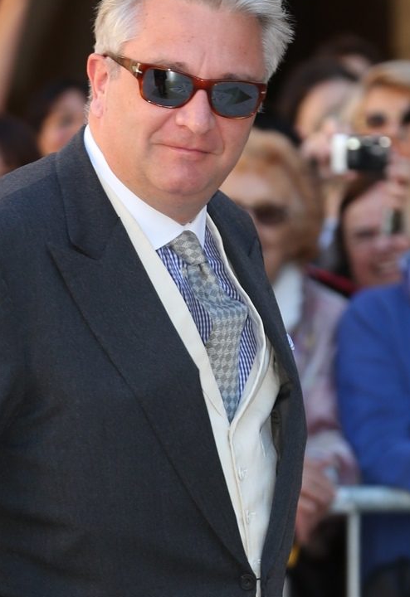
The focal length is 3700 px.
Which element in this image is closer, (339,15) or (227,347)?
(227,347)

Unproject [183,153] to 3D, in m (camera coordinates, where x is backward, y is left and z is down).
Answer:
(-5.15, 0.03, -0.20)

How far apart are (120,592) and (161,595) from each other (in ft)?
0.27

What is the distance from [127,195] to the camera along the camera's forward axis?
17.3ft

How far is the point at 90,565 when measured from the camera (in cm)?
499

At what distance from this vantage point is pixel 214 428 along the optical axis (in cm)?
521

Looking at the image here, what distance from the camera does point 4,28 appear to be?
13.2 metres

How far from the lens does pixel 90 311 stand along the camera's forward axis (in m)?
5.03

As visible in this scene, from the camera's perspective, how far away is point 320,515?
8.04 m

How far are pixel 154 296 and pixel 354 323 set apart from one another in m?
3.82

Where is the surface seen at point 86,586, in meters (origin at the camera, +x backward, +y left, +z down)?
(-5.01, 0.16, 0.39)

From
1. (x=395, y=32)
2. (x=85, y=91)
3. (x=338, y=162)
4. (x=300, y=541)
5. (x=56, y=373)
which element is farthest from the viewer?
(x=395, y=32)

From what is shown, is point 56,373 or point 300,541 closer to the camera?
point 56,373

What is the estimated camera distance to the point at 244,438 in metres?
5.35

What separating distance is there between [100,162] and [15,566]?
65 cm

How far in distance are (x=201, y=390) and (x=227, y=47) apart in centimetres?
48

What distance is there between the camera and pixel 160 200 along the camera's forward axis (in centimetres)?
526

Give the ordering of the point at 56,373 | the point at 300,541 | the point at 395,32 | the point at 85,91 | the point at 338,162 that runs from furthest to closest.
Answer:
the point at 395,32, the point at 85,91, the point at 338,162, the point at 300,541, the point at 56,373

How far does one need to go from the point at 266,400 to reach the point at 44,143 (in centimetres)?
711

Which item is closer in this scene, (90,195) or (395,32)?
(90,195)

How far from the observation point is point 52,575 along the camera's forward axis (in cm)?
500

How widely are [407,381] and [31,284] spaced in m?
3.98

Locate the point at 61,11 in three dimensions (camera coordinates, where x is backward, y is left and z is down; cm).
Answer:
(-2040, 79, -158)
